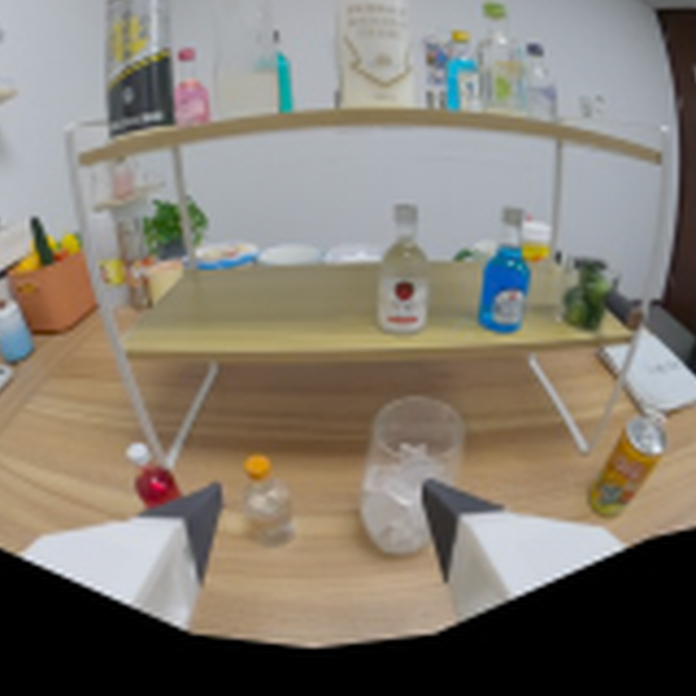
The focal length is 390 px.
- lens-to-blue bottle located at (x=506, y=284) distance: 0.27 metres
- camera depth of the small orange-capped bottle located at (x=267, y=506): 0.27 metres
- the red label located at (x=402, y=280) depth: 0.27 metres
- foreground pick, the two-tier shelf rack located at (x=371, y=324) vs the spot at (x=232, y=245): the two-tier shelf rack located at (x=371, y=324)
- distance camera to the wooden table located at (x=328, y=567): 0.28 metres
